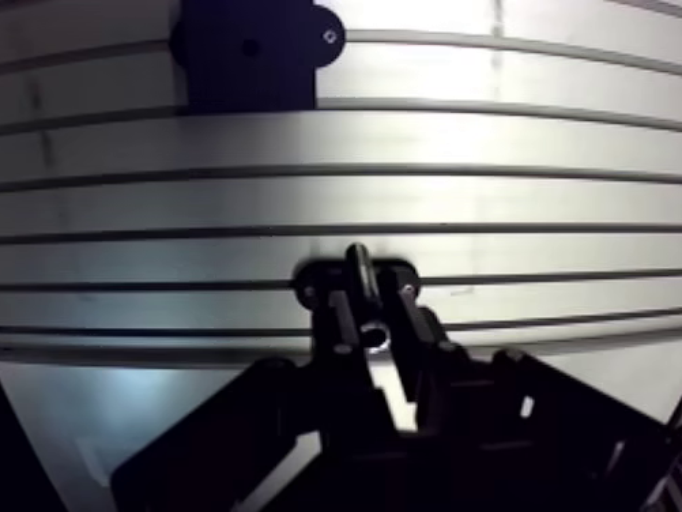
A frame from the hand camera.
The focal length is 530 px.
between the point at (658, 180) and the bolt at (355, 273) which is further from camera Answer: point at (658, 180)
How far is the point at (511, 128) from me, looking through this camera in centimetres? Round it. Digits only. Answer: 38
How far are the point at (76, 285) and the point at (262, 109) from each other in centimetres? Round it. Digits only. Answer: 26
Find the depth of the point at (493, 119). I need it in centimetres. Round it. Digits only. Answer: 38
Can you tell how far the point at (22, 238) is from the camera in centimetres? Round it. Digits only. Answer: 39
How far from the camera would you say the point at (76, 285) is in centimetres? Round it. Digits only. Answer: 42
Which sits closer to the camera, the point at (262, 109) or the point at (399, 229), in this frame? Answer: point at (262, 109)
